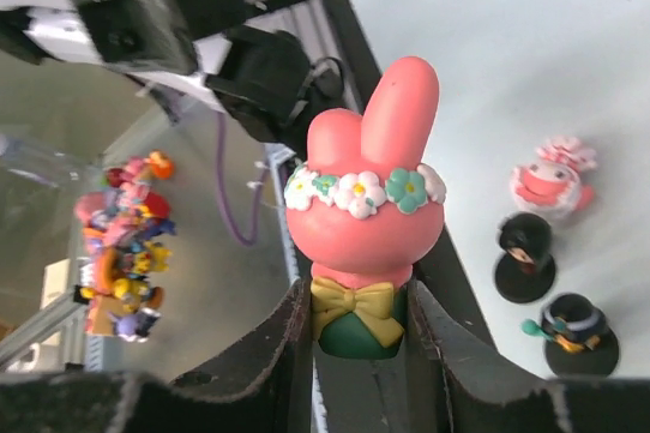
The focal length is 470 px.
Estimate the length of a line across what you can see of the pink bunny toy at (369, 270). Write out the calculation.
Physical size ≈ 6.3 cm
Endpoints: (359, 115), (376, 359)
Size in the image = √((376 − 359)² + (359 − 115)²) = 245 px
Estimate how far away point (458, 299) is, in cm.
37.9
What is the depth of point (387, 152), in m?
0.113
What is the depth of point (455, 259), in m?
0.391
